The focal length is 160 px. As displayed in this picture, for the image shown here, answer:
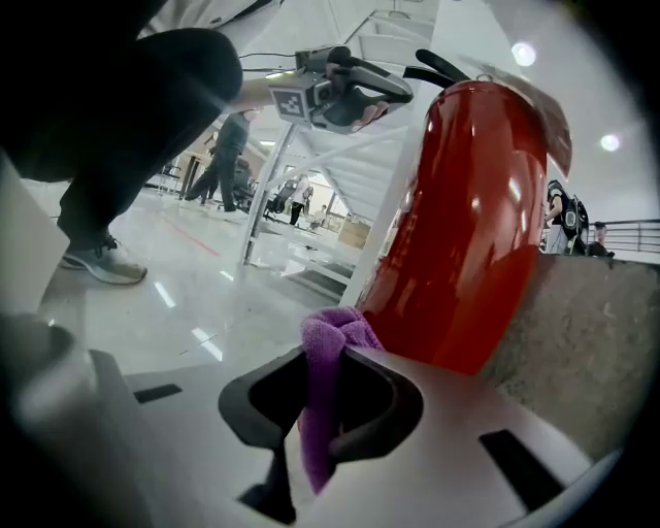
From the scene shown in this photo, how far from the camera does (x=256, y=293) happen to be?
0.493 metres

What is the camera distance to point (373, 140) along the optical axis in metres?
0.405

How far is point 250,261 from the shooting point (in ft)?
2.343

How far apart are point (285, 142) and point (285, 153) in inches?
1.54

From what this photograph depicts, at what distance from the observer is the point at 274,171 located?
525 millimetres

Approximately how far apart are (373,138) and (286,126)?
1.103 ft

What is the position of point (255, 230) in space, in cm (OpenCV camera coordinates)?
(-32.0, -14.9, 63.9)

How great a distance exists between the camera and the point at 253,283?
55.0 centimetres

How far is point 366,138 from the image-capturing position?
0.400 m

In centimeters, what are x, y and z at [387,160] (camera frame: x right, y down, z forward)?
(25.4, -44.9, 57.5)

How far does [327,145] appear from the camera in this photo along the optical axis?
1.948 ft

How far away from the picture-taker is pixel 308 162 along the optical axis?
0.490 meters

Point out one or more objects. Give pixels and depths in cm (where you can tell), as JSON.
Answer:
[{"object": "purple fuzzy cloth", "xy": [327, 357], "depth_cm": 8.6}, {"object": "red cylindrical metal fire extinguisher", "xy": [465, 217]}]

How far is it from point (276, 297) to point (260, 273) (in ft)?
0.611
